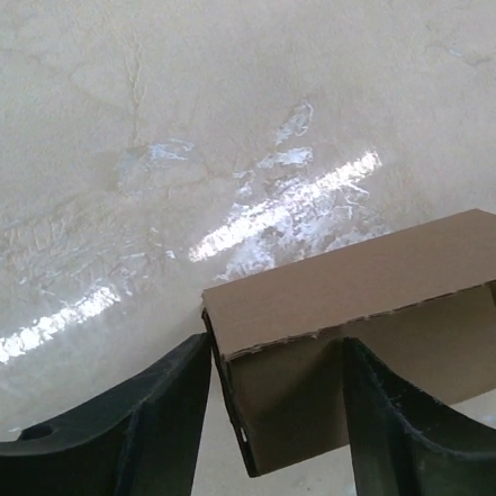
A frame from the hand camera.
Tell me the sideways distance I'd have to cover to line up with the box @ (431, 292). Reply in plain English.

To be in line with the box @ (431, 292), the fingertips should slide 4.3 centimetres to the right.

